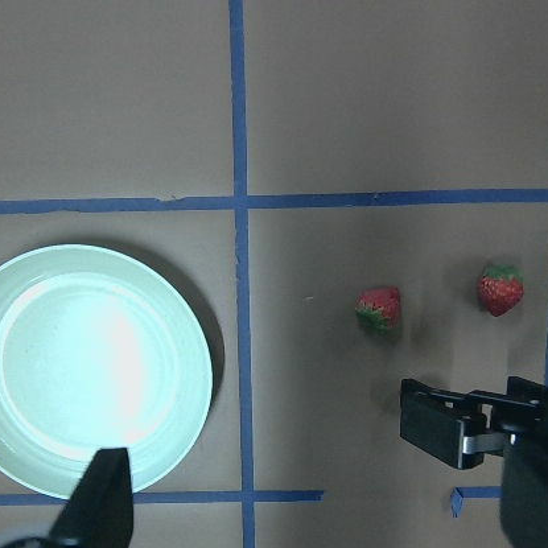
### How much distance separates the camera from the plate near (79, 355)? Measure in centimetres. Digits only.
47.5

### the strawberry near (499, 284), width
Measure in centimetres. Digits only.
3.4

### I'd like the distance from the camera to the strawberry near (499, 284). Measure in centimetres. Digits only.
43.8

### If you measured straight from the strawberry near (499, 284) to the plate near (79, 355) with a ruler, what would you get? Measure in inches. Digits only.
12.4

